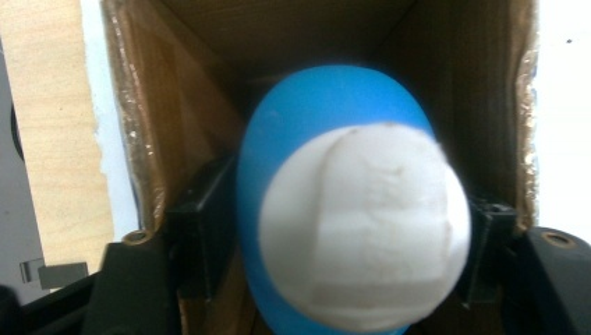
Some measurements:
The distance between the camera and the spot at (28, 38) comes out to 9.4 inches.
Along the camera's viewing axis, the spot at (35, 84) is 9.5 inches out.
The distance between the camera and the spot at (570, 147) comes out to 9.0 inches.
Looking through the camera, the spot at (577, 122) is about 9.0 inches away.
The camera depth at the spot at (566, 219) is 9.2 inches.
The Euclidean distance from the spot at (28, 38) to the spot at (84, 173) measures 4.5 inches.
The distance of the spot at (35, 84) from the spot at (577, 122) is about 16.7 inches.
